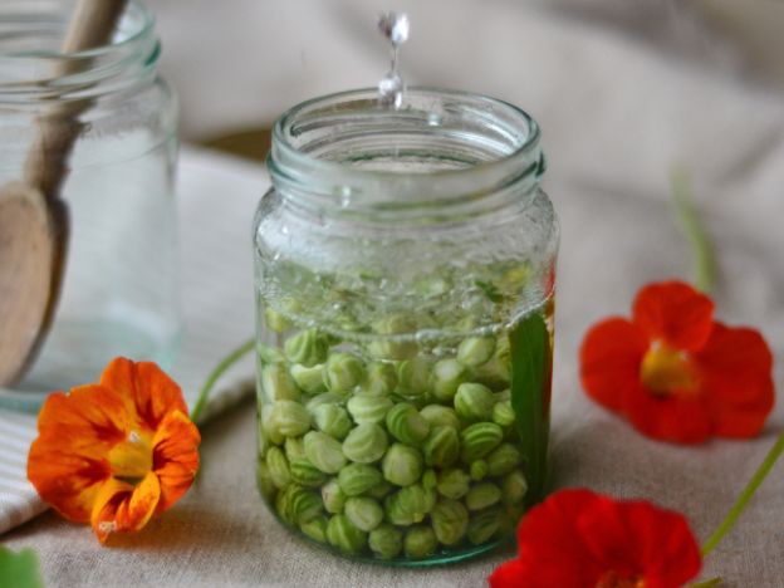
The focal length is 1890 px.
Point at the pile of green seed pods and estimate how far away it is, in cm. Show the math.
Location: (388, 440)
Edge pixels: (260, 400), (527, 485)
Size in the image = √((527 - 260)² + (485 - 400)²) = 280 px
True size ≈ 6.1 cm
Distance from the camera = focal length · true size / size in the image = 1890 · 6.1 / 280 = 41.2 cm
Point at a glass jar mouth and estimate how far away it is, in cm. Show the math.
Location: (403, 150)
Edge pixels: (270, 152), (539, 147)
Size in the image = √((539 - 270)² + (152 - 147)²) = 269 px
True size ≈ 6.2 cm
Distance from the camera = focal length · true size / size in the image = 1890 · 6.2 / 269 = 43.6 cm
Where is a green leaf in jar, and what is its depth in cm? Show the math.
Location: (532, 396)
Edge pixels: (529, 315), (534, 501)
Size in the image = √((534 - 529)² + (501 - 315)²) = 186 px
True size ≈ 4.2 cm
Distance from the camera = focal length · true size / size in the image = 1890 · 4.2 / 186 = 42.7 cm
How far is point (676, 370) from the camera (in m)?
0.48
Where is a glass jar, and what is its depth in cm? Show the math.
Location: (405, 326)
Edge pixels: (401, 563), (408, 92)
Size in the image = √((408 - 401)² + (563 - 92)²) = 471 px
True size ≈ 10.3 cm
Distance from the camera = focal length · true size / size in the image = 1890 · 10.3 / 471 = 41.3 cm
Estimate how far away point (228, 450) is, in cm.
47.5
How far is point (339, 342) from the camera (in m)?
0.41
